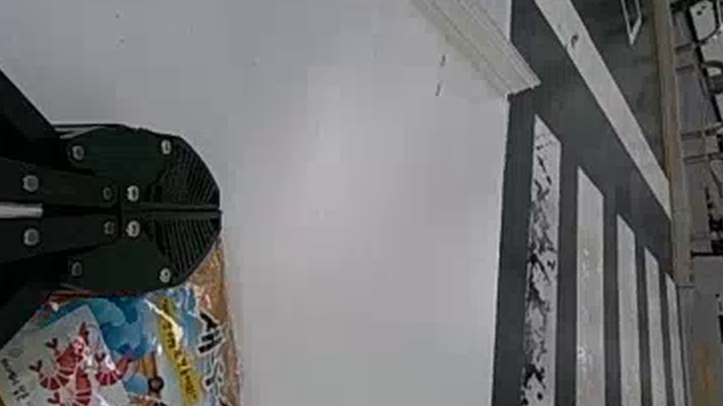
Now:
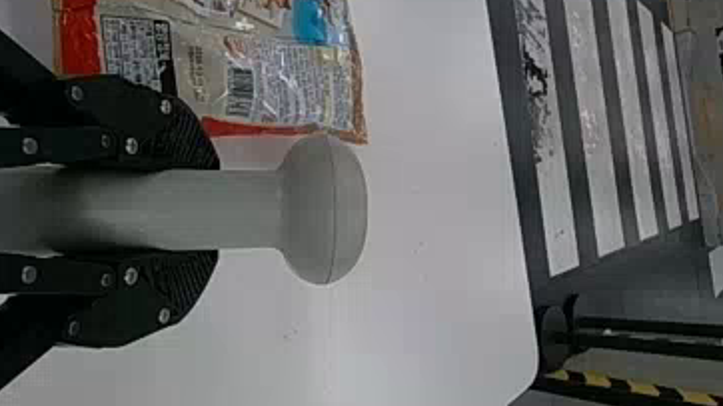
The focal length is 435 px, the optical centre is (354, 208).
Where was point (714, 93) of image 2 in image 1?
[712, 352]
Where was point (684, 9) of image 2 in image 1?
[687, 267]
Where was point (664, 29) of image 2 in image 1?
[667, 279]
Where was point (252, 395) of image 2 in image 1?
out of view
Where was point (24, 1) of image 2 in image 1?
out of view
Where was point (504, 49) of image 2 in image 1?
[510, 275]
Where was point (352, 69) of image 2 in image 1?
out of view
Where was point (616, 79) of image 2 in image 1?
[618, 323]
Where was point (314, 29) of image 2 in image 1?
out of view
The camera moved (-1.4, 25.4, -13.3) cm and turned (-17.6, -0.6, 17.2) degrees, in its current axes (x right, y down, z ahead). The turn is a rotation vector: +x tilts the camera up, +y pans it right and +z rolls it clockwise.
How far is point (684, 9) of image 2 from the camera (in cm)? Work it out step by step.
Match in image 1: (687, 267)
Lens distortion: small
Without the rotation = (687, 267) rotated by (17.6, 0.6, -17.2) degrees = (691, 26)
Shift in y = 26 - 9 = 17 px
Pixels from centre = 26 - 208 = -182 px
Depth = (focal length × move down - pixels from centre × move ahead) / shift = (435 × 25.4 - (-182) × (-13.3)) / 17 = (11049 - 2420.6) / 17 = 8628.4 / 17 = 507.6 cm
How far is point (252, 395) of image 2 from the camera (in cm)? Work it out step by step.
Match in image 1: out of view, so can't triangulate
Depth by eye ≈ 30.4 cm
